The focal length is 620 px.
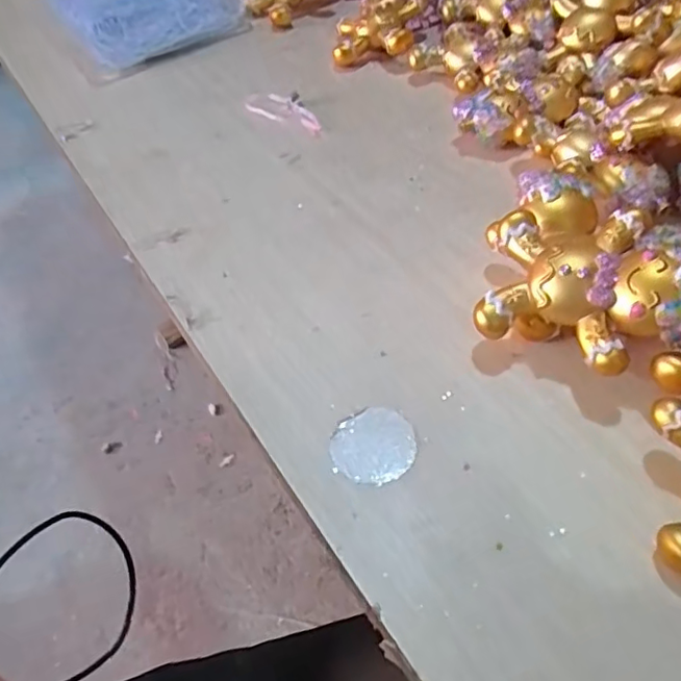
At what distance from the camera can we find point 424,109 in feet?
1.790

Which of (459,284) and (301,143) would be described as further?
(301,143)

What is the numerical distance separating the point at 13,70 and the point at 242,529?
75.8 centimetres

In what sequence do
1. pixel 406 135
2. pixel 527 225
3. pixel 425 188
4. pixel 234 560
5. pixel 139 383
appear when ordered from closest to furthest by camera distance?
pixel 527 225, pixel 425 188, pixel 406 135, pixel 234 560, pixel 139 383

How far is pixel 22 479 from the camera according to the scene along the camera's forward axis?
1.209 metres

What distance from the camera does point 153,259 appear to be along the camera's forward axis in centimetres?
43.6

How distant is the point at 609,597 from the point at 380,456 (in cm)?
12.0

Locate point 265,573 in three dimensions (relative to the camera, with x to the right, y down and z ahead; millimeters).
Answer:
(-125, 384, 1016)

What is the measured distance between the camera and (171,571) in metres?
1.037

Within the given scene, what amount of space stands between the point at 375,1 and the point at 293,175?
0.286m

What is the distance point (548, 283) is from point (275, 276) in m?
0.179

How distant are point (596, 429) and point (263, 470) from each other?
0.862 metres

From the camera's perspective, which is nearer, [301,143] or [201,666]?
[201,666]

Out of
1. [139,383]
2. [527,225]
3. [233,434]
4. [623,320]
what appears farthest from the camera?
[139,383]

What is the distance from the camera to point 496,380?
13.55 inches

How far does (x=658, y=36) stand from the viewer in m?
0.462

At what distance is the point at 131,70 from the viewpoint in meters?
0.635

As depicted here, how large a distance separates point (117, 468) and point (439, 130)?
3.037 ft

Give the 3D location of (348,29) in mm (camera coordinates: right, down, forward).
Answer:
(8, -322, 637)

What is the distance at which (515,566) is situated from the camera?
0.276 m

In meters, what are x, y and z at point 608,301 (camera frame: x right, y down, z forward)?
(0.137, -0.020, 0.314)

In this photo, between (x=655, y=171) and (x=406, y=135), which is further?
(x=406, y=135)

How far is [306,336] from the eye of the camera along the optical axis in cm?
37.9
